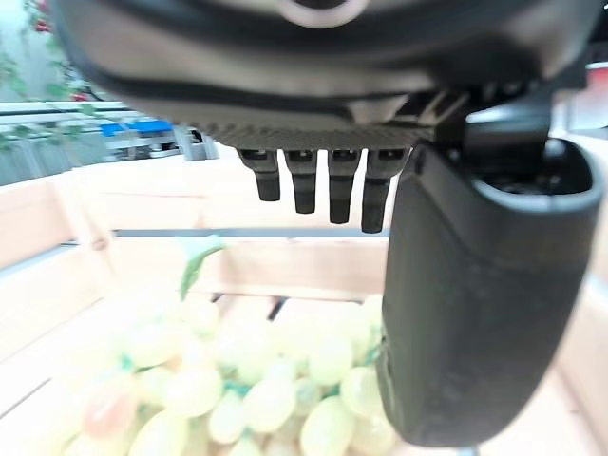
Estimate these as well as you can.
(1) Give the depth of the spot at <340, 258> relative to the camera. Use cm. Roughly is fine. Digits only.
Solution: 25
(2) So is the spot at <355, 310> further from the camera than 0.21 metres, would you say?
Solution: No
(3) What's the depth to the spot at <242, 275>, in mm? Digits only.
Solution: 287
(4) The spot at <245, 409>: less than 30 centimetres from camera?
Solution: Yes
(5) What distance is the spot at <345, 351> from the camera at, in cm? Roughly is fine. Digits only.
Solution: 13
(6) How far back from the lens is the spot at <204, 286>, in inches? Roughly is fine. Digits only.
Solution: 12
